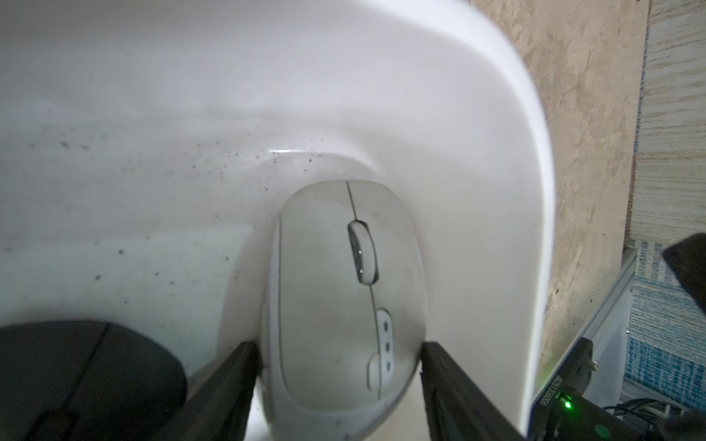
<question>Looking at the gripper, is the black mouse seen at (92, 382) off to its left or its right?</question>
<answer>left</answer>
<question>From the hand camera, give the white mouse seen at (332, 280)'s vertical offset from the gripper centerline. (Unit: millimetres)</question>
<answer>up 34mm</answer>
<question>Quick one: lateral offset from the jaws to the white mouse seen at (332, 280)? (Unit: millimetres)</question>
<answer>left 3mm</answer>
